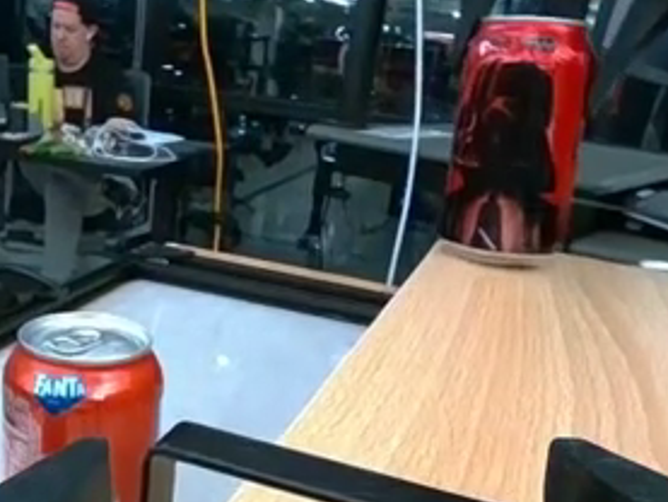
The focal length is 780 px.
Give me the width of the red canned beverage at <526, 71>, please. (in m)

0.062 meters.

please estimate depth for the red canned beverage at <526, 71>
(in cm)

38.0 centimeters.

